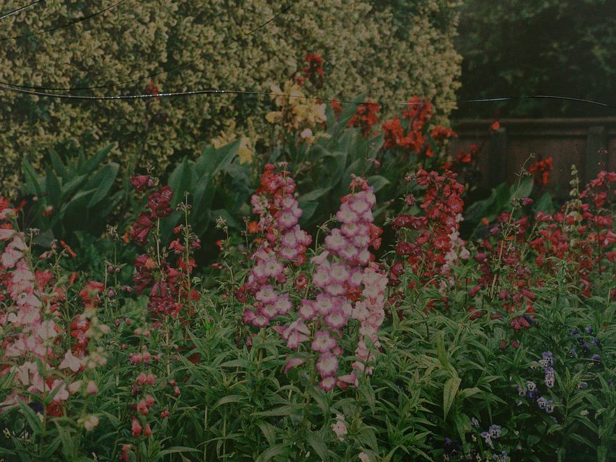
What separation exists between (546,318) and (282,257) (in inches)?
42.0

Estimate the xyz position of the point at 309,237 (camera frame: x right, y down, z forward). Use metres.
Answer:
(0.00, 0.02, 2.09)

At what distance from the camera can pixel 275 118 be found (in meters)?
3.77

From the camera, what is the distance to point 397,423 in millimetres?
2120

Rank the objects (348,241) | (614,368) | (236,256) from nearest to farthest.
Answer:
(348,241), (614,368), (236,256)

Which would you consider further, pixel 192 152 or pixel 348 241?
pixel 192 152

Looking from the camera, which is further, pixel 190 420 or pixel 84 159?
pixel 84 159

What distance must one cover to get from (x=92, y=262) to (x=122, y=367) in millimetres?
1180

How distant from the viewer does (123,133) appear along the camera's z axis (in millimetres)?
3575

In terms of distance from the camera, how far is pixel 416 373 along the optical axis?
81.1 inches

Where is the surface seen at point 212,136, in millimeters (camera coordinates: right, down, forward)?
(-557, -551, 3900)

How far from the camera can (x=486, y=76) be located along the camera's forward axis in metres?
3.86

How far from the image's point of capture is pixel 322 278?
1.72m

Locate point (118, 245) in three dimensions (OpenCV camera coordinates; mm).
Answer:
(-974, 73, 3434)

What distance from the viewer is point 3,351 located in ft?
6.82

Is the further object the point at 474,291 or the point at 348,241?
the point at 474,291

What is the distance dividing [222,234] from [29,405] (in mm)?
1817

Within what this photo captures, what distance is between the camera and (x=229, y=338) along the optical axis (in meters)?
2.33

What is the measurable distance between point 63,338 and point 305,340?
73cm

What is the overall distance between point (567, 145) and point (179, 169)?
2.27 metres

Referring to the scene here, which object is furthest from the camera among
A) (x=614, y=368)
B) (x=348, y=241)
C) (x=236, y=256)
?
(x=236, y=256)

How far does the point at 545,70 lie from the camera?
148 inches

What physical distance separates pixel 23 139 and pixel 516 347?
2.50 meters
